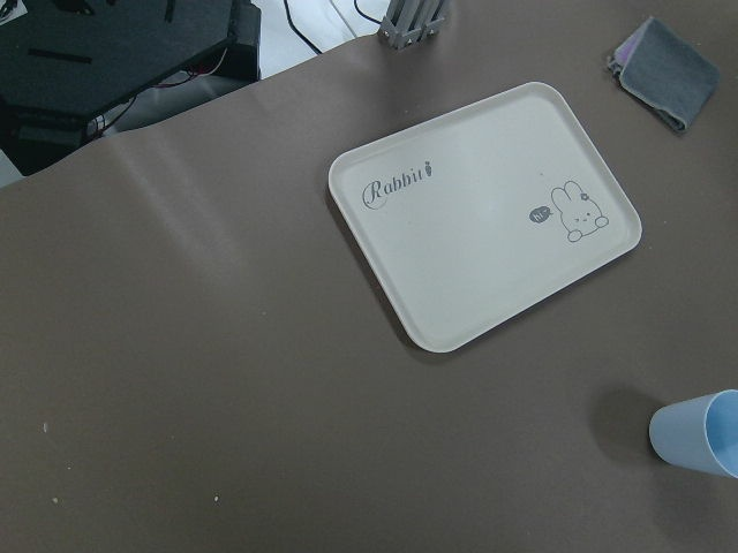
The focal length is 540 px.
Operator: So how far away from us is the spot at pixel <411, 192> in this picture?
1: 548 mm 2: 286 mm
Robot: 1
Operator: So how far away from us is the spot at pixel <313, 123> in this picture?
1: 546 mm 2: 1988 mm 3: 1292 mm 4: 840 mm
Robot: 1
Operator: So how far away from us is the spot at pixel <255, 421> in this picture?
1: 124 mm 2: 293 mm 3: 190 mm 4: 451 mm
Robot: 4
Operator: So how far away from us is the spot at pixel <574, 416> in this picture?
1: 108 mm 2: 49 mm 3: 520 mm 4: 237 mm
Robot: 3
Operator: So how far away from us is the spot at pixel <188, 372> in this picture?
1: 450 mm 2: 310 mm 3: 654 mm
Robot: 1
